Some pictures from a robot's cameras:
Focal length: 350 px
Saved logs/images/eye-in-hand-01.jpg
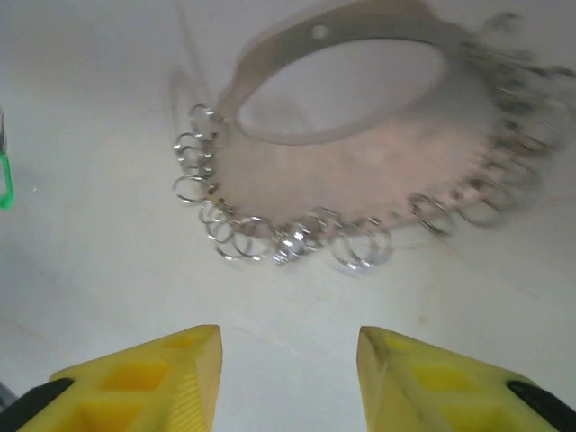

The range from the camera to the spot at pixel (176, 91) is 23 centimetres.
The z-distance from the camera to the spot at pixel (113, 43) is 25 centimetres.
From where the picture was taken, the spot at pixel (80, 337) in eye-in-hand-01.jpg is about 26 centimetres away.
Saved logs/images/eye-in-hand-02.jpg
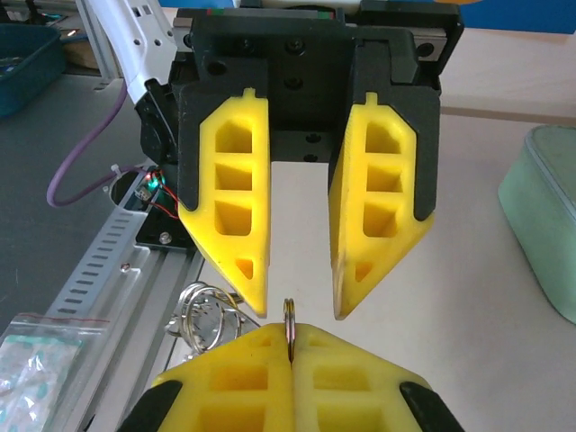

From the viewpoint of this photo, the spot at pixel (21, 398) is 27 centimetres away.
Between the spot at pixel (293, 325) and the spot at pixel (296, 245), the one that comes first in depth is the spot at pixel (293, 325).
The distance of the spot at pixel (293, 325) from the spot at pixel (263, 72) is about 8 centimetres.
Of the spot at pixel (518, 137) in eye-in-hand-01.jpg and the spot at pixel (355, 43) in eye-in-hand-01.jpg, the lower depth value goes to the spot at pixel (518, 137) in eye-in-hand-01.jpg.
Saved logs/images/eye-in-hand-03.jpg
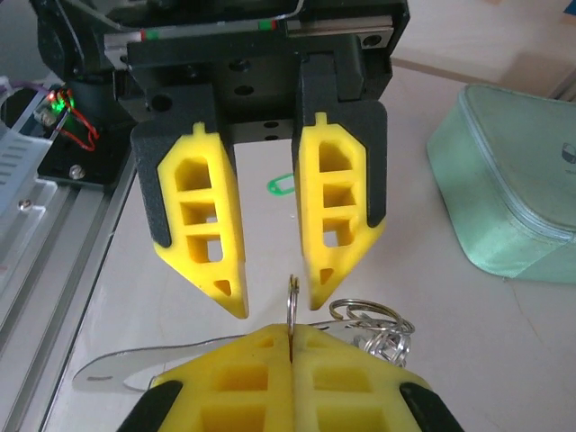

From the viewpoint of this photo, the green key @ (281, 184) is 39 centimetres away.
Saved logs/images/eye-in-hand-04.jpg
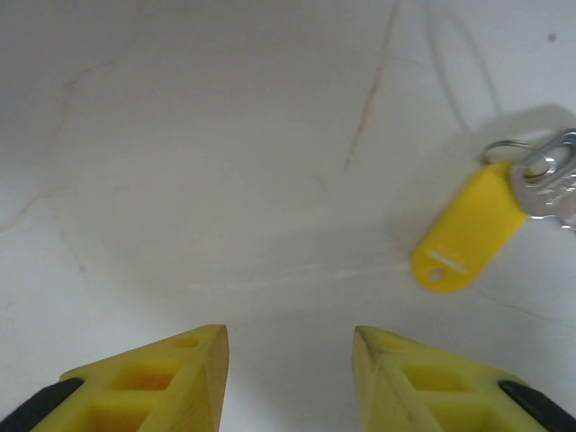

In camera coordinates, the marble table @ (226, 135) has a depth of 12 centimetres.
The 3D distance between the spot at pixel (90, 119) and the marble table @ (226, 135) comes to 5 centimetres.
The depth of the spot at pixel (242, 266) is 14 centimetres.
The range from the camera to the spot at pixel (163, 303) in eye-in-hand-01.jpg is 23 centimetres.
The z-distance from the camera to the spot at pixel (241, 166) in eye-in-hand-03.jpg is 40 centimetres.
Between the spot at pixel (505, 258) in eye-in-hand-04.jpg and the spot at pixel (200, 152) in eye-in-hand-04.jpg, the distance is 11 centimetres.
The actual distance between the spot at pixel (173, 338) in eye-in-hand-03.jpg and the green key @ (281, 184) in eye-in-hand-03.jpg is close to 19 centimetres.
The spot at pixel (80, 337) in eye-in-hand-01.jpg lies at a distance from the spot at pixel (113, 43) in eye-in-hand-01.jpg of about 22 centimetres.
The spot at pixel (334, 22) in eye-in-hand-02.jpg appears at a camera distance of 11 centimetres.
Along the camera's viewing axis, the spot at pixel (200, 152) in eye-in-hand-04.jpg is 13 centimetres out.
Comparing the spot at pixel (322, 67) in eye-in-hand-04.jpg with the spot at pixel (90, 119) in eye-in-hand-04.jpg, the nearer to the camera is the spot at pixel (322, 67) in eye-in-hand-04.jpg.
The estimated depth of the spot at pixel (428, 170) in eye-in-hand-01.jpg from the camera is 17 centimetres.
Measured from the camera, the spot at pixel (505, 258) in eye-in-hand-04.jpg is 12 centimetres away.
